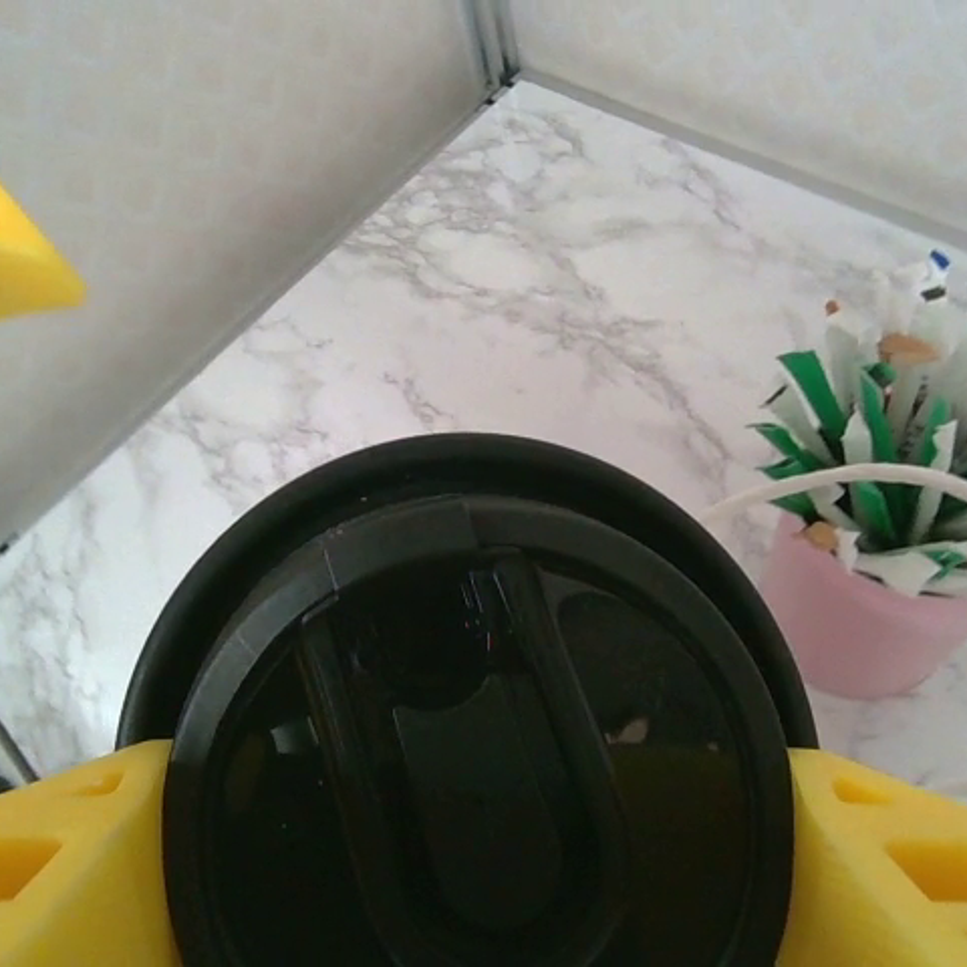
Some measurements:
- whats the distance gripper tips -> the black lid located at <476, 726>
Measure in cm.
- 1.2 centimetres
